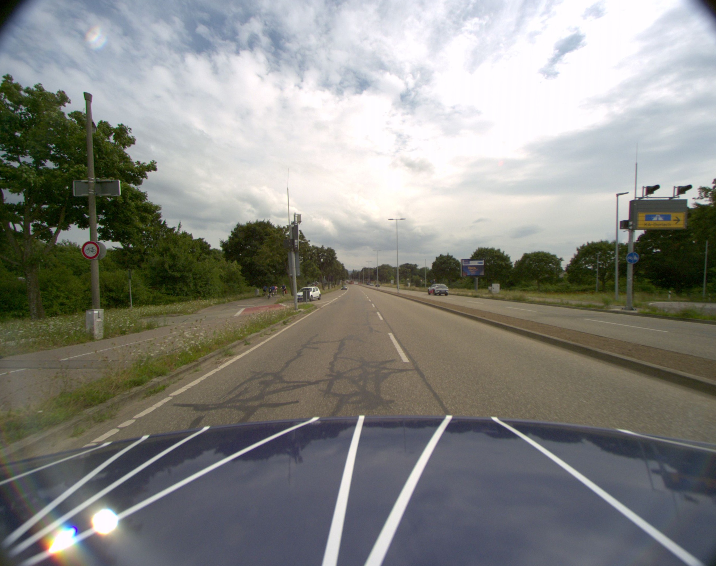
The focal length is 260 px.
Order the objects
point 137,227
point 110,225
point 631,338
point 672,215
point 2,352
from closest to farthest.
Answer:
point 2,352
point 631,338
point 672,215
point 110,225
point 137,227

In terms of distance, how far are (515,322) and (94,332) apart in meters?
14.9

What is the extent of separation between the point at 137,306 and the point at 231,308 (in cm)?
647

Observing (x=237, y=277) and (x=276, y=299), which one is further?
(x=237, y=277)

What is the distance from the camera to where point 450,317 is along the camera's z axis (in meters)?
12.6

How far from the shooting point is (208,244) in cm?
5646

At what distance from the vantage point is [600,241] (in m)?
55.1

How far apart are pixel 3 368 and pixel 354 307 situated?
47.6 feet

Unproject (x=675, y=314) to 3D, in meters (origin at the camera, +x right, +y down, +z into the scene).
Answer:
(14.15, 1.42, 11.22)

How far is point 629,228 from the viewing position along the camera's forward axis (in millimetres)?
12991

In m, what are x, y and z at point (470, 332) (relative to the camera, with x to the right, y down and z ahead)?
(3.94, 1.74, 8.95)

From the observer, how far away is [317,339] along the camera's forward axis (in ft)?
26.2

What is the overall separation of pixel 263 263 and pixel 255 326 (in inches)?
1026

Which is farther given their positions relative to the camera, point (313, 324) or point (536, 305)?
point (536, 305)

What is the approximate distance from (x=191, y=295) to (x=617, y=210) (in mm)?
36570

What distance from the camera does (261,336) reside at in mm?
8199

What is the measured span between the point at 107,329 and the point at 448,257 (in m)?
78.4

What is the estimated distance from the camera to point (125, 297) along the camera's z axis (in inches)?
749

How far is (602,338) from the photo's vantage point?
25.2 feet

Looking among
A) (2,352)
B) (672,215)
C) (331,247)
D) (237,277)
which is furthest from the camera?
(331,247)

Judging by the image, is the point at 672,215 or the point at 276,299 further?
the point at 276,299

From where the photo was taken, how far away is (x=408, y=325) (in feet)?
34.7

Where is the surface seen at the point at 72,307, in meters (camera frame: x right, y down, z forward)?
(-18.10, 1.60, 16.74)
